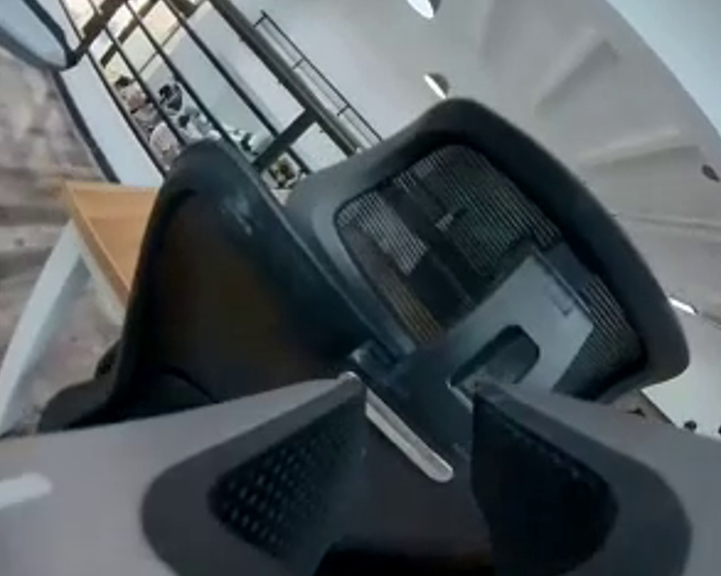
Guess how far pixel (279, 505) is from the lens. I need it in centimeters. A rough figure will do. 10 cm
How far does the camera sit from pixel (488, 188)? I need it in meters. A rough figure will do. 0.25 m
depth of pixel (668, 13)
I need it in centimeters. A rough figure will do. 96 cm
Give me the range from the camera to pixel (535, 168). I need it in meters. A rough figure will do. 0.23 m
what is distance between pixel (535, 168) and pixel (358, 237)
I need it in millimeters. 142 mm
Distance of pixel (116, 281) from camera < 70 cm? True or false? true
